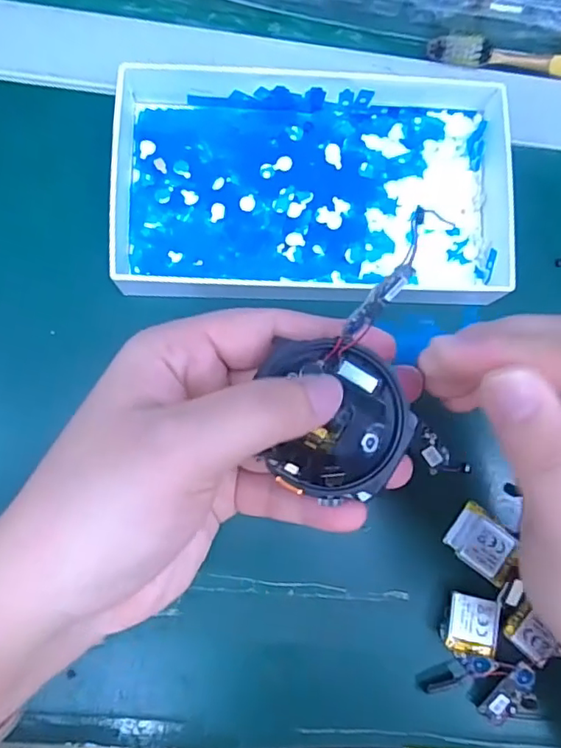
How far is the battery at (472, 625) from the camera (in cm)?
24.2
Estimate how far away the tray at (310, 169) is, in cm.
25.8
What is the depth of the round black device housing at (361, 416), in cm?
17.7
